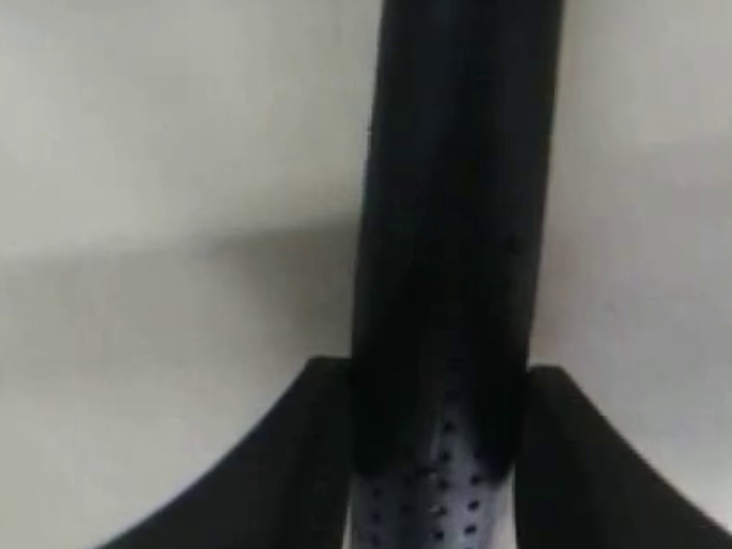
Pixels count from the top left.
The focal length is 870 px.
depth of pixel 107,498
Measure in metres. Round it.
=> about 0.15 meters
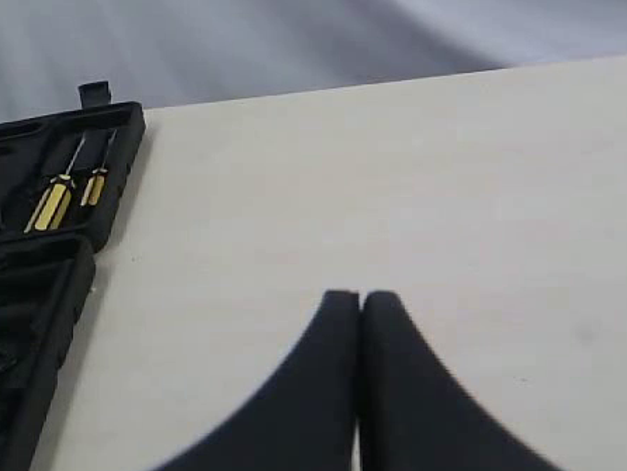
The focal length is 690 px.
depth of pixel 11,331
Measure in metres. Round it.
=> about 0.41 meters
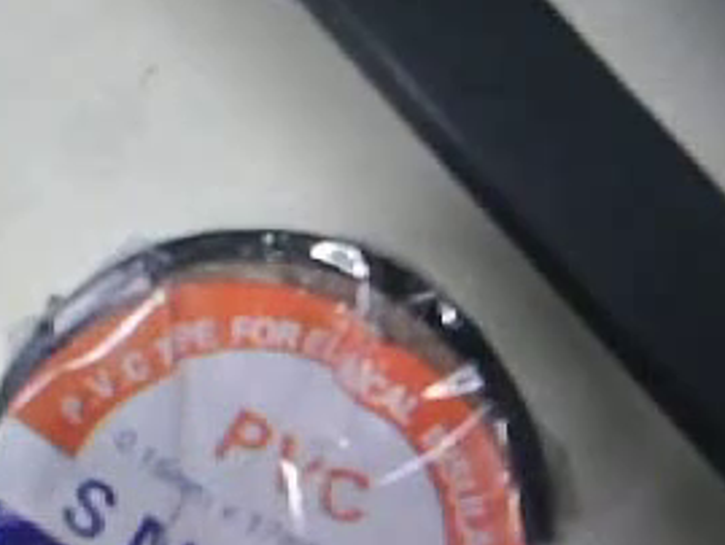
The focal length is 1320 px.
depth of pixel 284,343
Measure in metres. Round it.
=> about 0.11 meters
